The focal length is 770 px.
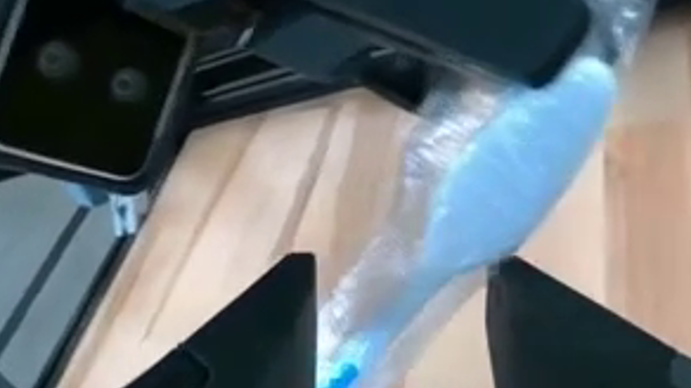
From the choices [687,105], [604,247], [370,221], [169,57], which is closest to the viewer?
[169,57]

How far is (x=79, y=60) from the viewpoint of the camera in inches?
6.36

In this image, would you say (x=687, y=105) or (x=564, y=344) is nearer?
(x=564, y=344)

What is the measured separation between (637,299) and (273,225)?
227mm

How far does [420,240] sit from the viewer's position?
102 millimetres

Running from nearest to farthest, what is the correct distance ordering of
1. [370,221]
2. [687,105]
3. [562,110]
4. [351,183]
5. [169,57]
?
1. [562,110]
2. [169,57]
3. [687,105]
4. [370,221]
5. [351,183]

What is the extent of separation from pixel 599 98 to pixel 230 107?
0.520 metres

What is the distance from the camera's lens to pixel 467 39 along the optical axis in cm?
9.6

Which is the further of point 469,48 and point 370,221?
point 370,221

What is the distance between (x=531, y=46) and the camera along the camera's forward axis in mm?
92

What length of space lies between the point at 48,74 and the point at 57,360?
1.189 feet

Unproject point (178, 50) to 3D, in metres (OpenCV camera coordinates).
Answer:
(-0.038, -0.032, 0.172)

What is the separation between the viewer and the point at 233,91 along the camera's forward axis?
600 mm

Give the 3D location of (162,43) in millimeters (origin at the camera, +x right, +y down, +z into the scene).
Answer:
(-41, -34, 170)

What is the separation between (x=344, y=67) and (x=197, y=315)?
313 millimetres

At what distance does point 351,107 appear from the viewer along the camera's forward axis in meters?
0.531

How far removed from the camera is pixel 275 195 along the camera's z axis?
1.634ft

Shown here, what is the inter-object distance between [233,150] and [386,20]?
0.473 meters

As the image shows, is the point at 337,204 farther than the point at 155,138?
Yes

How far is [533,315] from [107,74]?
11.4cm

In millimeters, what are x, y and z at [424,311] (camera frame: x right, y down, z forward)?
(11, 16, 106)

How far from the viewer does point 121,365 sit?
0.448 metres

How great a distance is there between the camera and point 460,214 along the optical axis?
99mm
